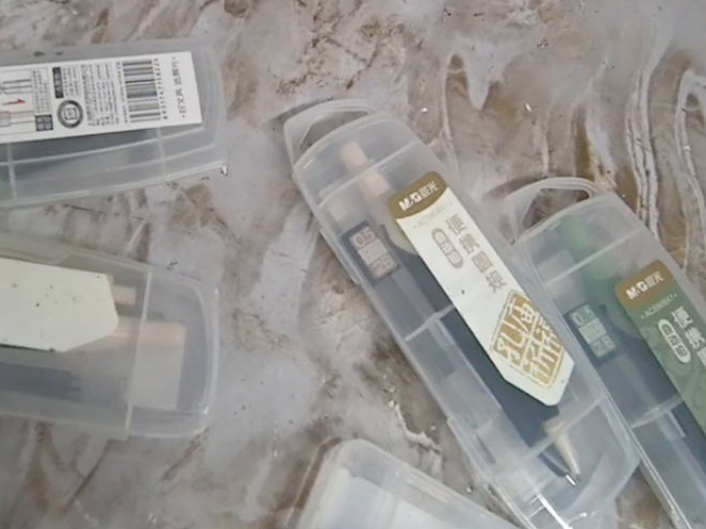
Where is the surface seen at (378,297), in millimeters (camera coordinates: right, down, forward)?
(6, 9, 229)

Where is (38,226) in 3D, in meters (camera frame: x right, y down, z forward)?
(-0.098, -0.011, 0.208)

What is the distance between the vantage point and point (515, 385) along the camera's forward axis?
224 mm

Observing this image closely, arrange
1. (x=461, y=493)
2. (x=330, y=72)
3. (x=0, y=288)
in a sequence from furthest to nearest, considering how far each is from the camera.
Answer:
(x=330, y=72)
(x=461, y=493)
(x=0, y=288)

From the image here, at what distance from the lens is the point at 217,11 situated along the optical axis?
0.248 metres

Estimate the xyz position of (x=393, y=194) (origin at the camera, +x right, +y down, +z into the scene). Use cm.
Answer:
(1.0, -2.1, 23.1)

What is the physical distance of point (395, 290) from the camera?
9.01 inches

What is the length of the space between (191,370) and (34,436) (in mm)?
47

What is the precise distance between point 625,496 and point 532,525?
0.121 ft

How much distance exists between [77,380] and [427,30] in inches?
6.74

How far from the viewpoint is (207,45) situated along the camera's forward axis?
0.242 meters

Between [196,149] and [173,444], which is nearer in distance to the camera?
[173,444]

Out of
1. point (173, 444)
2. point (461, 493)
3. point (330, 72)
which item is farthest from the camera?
point (330, 72)

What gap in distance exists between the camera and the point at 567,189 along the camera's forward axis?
10.53 inches

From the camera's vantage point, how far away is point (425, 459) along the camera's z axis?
227 mm

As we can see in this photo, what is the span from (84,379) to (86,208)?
50mm

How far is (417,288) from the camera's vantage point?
0.228m

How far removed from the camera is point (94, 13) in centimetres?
23.3

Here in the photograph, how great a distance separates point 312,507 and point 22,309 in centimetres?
9.5

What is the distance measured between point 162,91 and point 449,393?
0.122m

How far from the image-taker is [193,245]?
22.2 centimetres
